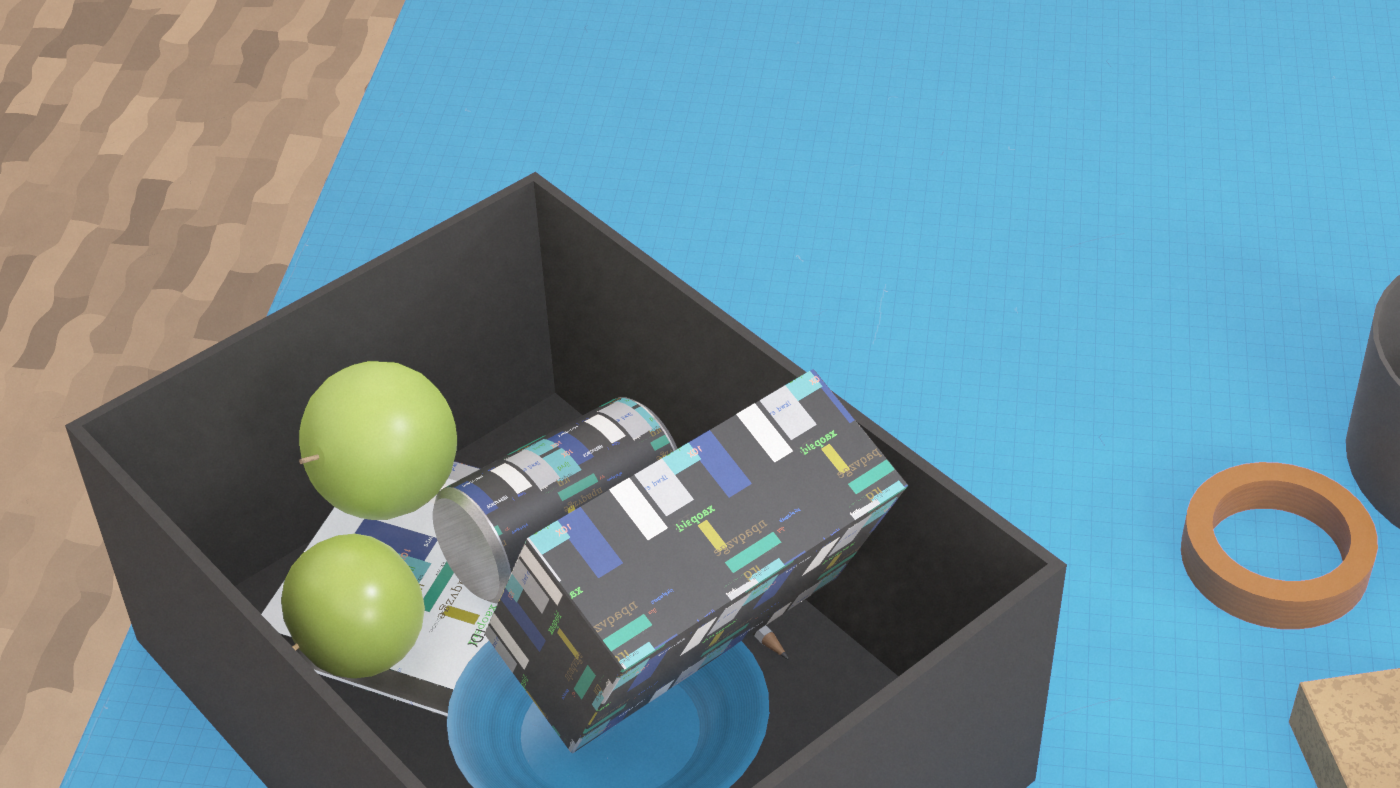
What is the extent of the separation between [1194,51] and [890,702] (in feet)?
2.589

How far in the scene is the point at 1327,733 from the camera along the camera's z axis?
1.066m

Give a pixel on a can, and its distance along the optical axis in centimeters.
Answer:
(541, 489), 106.9 centimeters

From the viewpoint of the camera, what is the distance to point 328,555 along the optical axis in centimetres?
103.3

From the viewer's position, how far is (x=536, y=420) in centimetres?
128.7

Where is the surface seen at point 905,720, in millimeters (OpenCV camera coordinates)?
(92, 147, 944)

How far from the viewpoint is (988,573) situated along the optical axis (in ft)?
3.341

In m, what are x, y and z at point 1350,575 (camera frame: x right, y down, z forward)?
(0.357, 0.100, 1.155)

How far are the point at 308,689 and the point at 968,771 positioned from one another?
322mm

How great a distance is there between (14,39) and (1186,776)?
220.8cm

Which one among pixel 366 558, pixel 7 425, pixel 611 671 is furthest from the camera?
pixel 7 425

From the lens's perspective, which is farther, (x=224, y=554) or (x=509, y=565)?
(x=224, y=554)

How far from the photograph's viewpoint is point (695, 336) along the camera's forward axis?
1.130m

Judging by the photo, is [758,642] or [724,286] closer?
[758,642]

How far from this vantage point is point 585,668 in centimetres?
93.2

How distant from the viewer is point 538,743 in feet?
3.329

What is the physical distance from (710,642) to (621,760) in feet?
0.244

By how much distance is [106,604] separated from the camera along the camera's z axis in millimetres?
2115
